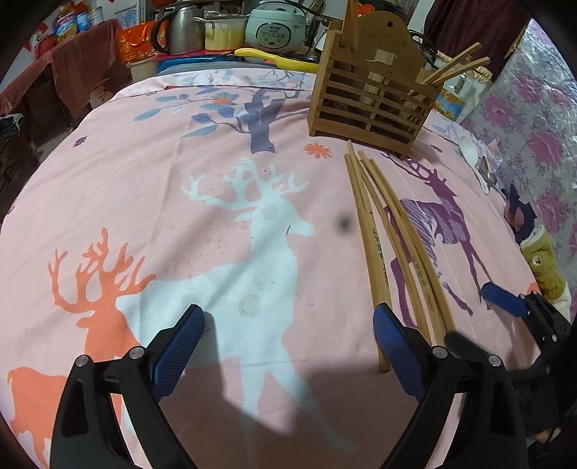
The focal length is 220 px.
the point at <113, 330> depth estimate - 91 mm
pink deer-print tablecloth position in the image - <180, 216>
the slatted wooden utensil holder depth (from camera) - 200 mm
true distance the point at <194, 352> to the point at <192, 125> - 230 mm
